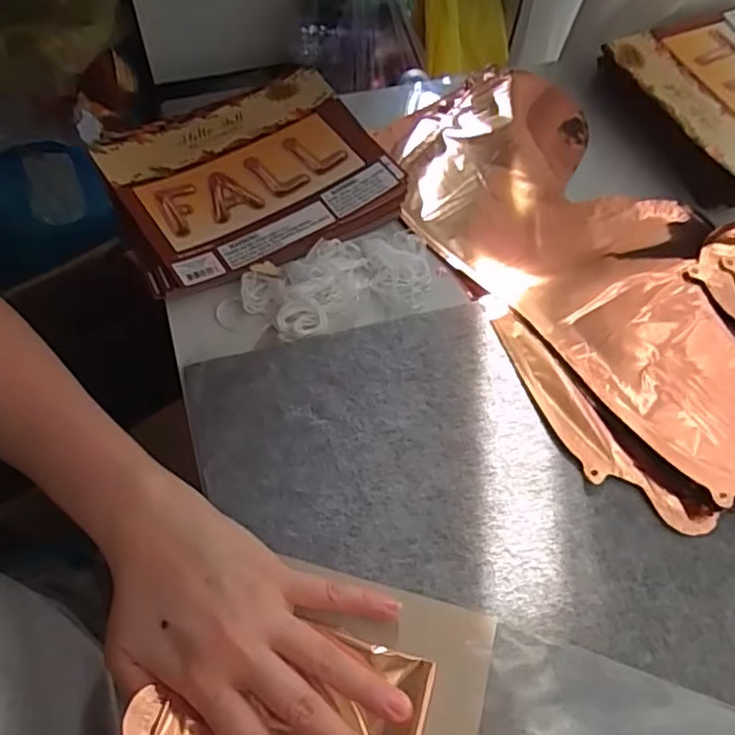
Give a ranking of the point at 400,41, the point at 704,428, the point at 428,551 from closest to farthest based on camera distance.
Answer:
the point at 428,551
the point at 704,428
the point at 400,41

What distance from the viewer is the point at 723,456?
383 mm

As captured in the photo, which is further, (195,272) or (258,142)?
(258,142)

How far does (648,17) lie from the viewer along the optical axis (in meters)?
0.594

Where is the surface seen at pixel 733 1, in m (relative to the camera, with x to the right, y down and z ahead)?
(0.349, -0.345, 0.612)

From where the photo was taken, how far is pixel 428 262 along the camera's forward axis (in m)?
0.469

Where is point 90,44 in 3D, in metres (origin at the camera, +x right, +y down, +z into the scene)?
(-0.398, -0.459, 0.894)

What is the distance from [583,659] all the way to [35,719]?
29.9cm

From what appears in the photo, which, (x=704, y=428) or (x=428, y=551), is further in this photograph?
(x=704, y=428)

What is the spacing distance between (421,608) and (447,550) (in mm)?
38

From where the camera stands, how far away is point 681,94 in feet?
1.764

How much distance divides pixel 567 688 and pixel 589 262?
31.2 centimetres

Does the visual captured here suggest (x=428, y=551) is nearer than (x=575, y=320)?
Yes

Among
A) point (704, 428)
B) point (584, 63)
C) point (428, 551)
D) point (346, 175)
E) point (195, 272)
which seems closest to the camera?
point (428, 551)

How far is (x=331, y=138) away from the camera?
51.7 centimetres

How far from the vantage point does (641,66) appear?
55.5cm

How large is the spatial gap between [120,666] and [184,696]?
3.8 cm

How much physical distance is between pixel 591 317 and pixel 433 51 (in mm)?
801

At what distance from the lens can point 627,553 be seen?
358mm

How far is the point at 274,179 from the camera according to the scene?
19.51 inches

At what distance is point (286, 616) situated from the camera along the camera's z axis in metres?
0.303

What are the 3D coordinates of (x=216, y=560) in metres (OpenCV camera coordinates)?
(-0.080, 0.102, 0.308)

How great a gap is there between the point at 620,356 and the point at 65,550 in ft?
1.765
